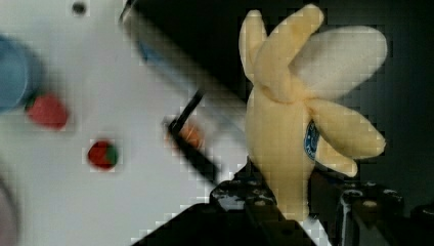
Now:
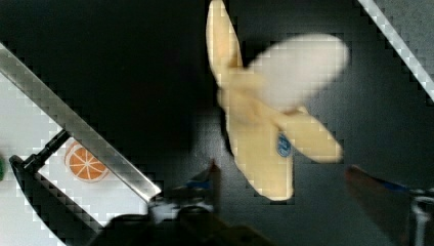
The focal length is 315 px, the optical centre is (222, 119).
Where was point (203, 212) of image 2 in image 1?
on the gripper
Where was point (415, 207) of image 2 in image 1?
on the gripper
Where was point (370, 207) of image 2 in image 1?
on the gripper
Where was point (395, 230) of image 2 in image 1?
on the gripper
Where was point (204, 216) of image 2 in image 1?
on the gripper
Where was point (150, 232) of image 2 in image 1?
on the gripper
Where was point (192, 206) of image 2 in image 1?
on the gripper
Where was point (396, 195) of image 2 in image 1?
on the gripper
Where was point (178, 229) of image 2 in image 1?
on the gripper
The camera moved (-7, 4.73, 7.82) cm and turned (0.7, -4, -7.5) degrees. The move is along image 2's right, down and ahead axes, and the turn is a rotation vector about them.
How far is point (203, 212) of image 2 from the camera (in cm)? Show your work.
In image 1: it moves with the camera, so can't triangulate
Depth ≈ 10.6 cm
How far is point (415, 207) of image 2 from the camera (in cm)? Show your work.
In image 1: it moves with the camera, so can't triangulate
Depth ≈ 11.5 cm
